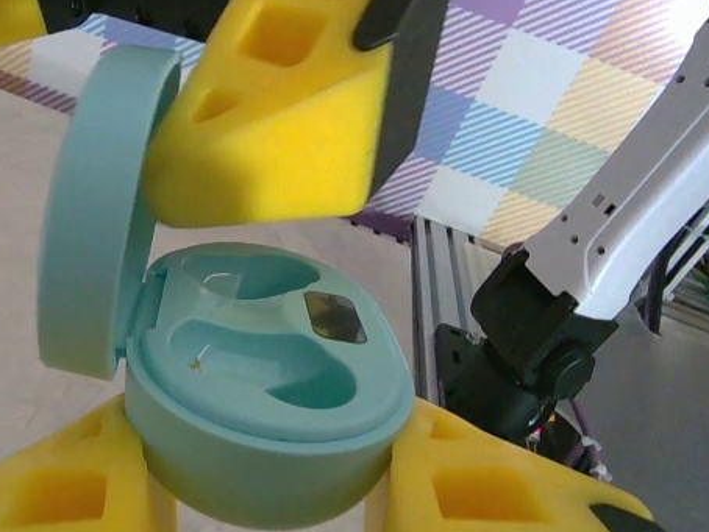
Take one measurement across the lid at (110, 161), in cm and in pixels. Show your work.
True size ~ 4.1 cm
Edge pixels: (69, 371), (134, 45)
Size in pixels = sqrt((134 - 69)**2 + (371 - 45)**2) = 332 px
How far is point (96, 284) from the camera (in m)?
0.065
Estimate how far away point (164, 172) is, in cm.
8.5
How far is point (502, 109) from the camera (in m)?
0.705
